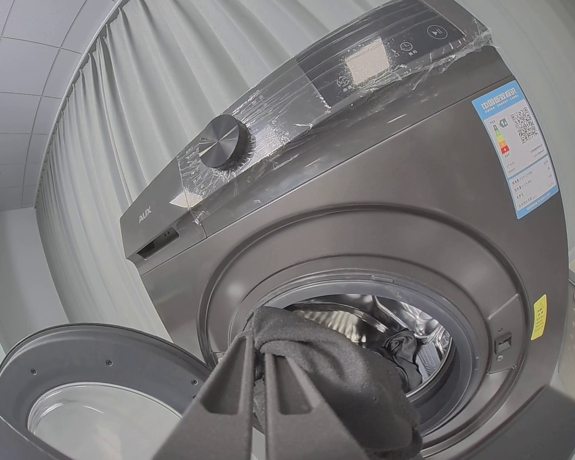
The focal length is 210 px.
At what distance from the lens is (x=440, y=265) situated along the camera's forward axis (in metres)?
0.178

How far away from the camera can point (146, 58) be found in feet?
2.747

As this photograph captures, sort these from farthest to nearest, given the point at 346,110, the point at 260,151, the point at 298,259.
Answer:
1. the point at 298,259
2. the point at 260,151
3. the point at 346,110

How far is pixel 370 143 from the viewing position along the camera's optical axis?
0.556 feet

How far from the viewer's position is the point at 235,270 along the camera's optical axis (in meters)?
0.254

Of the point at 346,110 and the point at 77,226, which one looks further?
the point at 77,226

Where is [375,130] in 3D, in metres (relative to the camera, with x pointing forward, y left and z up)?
(0.165, -0.078, 0.084)

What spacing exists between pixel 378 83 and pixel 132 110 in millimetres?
1370

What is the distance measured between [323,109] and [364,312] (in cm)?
48.4

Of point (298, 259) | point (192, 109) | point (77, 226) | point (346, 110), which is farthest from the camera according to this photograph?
point (77, 226)

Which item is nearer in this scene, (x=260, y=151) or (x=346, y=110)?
(x=346, y=110)

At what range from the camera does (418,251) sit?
182 millimetres

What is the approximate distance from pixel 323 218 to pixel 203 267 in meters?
0.172

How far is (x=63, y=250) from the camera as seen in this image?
168.7cm

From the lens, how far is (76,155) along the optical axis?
1224 mm

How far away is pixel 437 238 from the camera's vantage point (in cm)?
17.2

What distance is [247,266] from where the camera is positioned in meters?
0.247

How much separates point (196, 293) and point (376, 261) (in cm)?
24.2

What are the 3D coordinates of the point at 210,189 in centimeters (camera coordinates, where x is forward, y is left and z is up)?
(22.3, 8.7, 4.6)

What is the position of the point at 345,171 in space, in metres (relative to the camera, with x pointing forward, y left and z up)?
(0.182, -0.053, 0.051)

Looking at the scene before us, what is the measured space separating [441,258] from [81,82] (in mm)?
2657

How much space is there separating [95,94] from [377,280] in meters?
2.120

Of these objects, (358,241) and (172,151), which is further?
(172,151)
